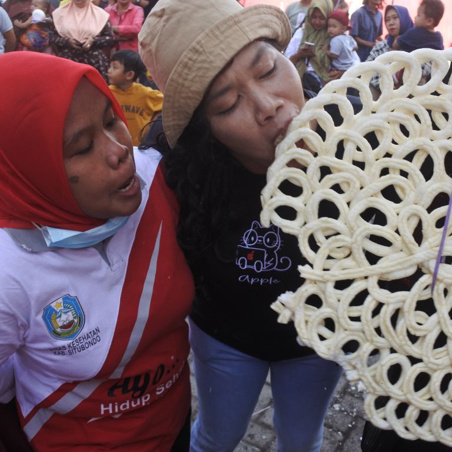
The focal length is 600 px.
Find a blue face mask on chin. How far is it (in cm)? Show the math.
Pixel: (81, 235)
Opposite edges: (45, 240), (127, 221)
Apparent size = sqrt((127 - 45)**2 + (240 - 221)**2) = 84 px
True size ~ 12.5 cm
Depth = focal length * true size / apparent size = 600 * 12.5 / 84 = 89.3 cm
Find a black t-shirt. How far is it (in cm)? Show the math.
Pixel: (251, 275)
Opposite edges: (239, 349), (306, 91)
Apparent size = sqrt((306 - 239)**2 + (349 - 91)**2) = 267 px
True size ~ 48.2 cm
Depth = focal length * true size / apparent size = 600 * 48.2 / 267 = 108.3 cm
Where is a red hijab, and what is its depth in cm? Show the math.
Pixel: (21, 139)
Opposite edges: (20, 52), (23, 226)
Apparent size = sqrt((23 - 20)**2 + (226 - 52)**2) = 174 px
True size ~ 24.7 cm
Depth = focal length * true size / apparent size = 600 * 24.7 / 174 = 85.2 cm
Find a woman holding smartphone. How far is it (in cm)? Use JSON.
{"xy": [312, 45], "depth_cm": 341.5}
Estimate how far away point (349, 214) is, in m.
0.797
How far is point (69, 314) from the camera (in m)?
0.894
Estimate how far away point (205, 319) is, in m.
1.184
